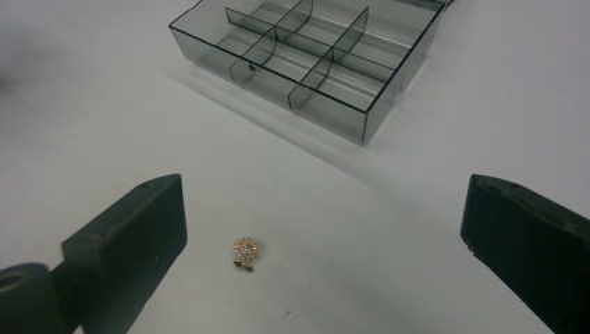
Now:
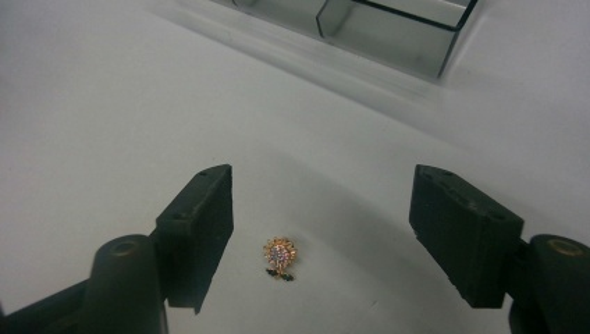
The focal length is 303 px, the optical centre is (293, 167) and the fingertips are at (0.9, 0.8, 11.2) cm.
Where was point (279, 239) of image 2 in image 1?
[247, 238]
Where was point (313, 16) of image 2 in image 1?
[286, 94]
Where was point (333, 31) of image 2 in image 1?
[299, 106]
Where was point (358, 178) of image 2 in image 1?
[307, 203]
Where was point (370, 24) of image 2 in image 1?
[321, 104]
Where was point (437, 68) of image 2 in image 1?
[360, 136]
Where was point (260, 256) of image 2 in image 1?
[231, 250]
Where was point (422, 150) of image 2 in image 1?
[351, 188]
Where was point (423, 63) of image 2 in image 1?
[355, 133]
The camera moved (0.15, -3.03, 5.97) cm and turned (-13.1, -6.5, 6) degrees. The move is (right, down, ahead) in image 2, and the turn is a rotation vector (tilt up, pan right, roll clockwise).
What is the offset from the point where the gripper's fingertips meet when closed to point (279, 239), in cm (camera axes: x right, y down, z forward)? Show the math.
In image 1: (247, 238)
Lens distortion: small
With the camera's turn undone = (247, 238) rotated by (13.1, 6.5, -6) degrees = (286, 170)
Shift in y = 170 - 239 = -69 px
Pixels from centre = 170 - 167 = 3 px
Depth = (focal length * move down - pixels from centre * move ahead) / shift = (303 * (-3.03) - 3 * 5.97) / (-69) = (-918.09 - 17.91) / (-69) = -936 / (-69) = 13.6 cm
Right of the camera = (x - centre x) * depth / focal length = (279 - 293) * 13.6 / 303 = -0.6 cm
Down from the camera = (y - centre y) * depth / focal length = (239 - 167) * 13.6 / 303 = 3.2 cm
Offset = (right, down, depth) - fingertips = (-0.6, 3.2, 13.6) - (0.9, 0.8, 11.2) = (-1.5, 2.4, 2.4) cm
Would the fingertips close on that exact spot? no
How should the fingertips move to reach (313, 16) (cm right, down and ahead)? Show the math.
In image 1: (286, 94)
Lens distortion: small
With the camera's turn undone = (286, 94) rotated by (13.1, 6.5, -6) degrees = (309, 14)
Shift in x = 309 - 313 = -4 px, too small to triangulate
Depth by eye ~ 16.6 cm
Right of the camera = (x - centre x) * depth / focal length = (313 - 293) * 16.6 / 303 = 1.1 cm
Down from the camera = (y - centre y) * depth / focal length = (16 - 167) * 16.6 / 303 = -8.3 cm
Offset = (right, down, depth) - fingertips = (1.1, -8.3, 16.6) - (0.9, 0.8, 11.2) = (0.2, -9.1, 5.4) cm
Would the fingertips close on that exact spot? no
